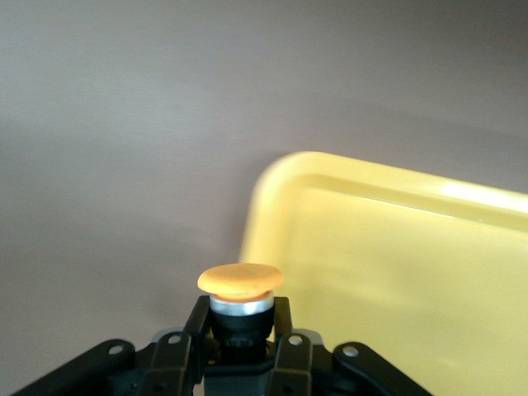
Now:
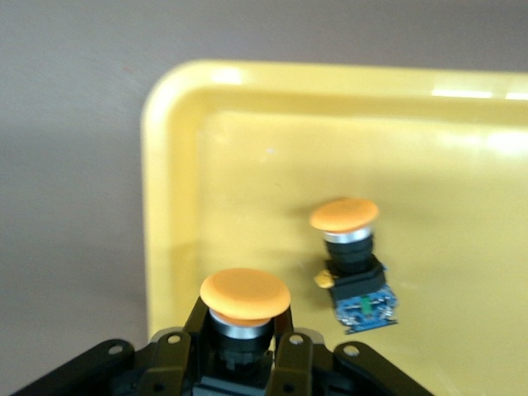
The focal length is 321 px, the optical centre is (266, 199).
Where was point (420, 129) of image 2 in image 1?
[480, 229]
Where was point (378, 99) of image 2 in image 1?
[454, 202]
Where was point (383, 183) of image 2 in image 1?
[443, 268]
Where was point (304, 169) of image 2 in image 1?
[378, 245]
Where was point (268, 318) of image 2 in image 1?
moved
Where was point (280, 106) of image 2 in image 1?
[369, 192]
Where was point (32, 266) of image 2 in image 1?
[123, 288]
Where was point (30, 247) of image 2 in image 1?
[126, 271]
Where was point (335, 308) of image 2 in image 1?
hidden
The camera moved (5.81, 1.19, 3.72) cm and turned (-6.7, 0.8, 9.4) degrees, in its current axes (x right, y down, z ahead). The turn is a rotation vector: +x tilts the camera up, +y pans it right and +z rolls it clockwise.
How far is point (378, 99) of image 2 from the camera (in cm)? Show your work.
Same point in image 1: (454, 202)
Lens distortion: small
Corrected for the turn = (454, 202) rotated by (6.7, -0.8, -9.4) degrees = (445, 134)
Parallax in x = 445 - 378 = 67 px
Pixels from centre = 445 - 266 = 179 px
Depth = (focal length · move right - pixels from centre · move ahead) / parallax = (321 · 5.81 - 179 · 3.72) / 67 = (1865.01 - 665.88) / 67 = 1199.13 / 67 = 17.9 cm
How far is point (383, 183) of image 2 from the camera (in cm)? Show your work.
Same point in image 1: (443, 268)
Lens distortion: small
Corrected for the turn = (443, 268) rotated by (6.7, -0.8, -9.4) degrees = (441, 201)
Parallax in x = 441 - 383 = 58 px
Pixels from centre = 441 - 266 = 175 px
Depth = (focal length · move right - pixels from centre · move ahead) / parallax = (321 · 5.81 - 175 · 3.72) / 58 = (1865.01 - 651) / 58 = 1214.01 / 58 = 20.9 cm
